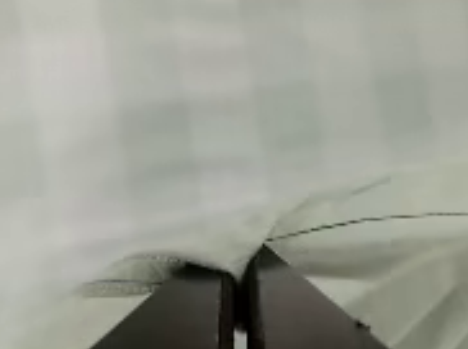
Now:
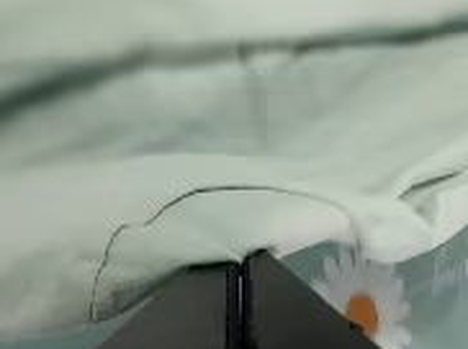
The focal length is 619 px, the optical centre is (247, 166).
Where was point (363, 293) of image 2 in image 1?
out of view
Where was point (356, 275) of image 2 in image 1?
out of view
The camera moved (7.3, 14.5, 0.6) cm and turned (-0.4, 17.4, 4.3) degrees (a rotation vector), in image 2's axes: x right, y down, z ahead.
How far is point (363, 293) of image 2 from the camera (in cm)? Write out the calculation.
In image 1: out of view, so can't triangulate
Depth ≈ 48.9 cm
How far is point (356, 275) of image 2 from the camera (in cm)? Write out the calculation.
In image 1: out of view, so can't triangulate
Depth ≈ 48.7 cm
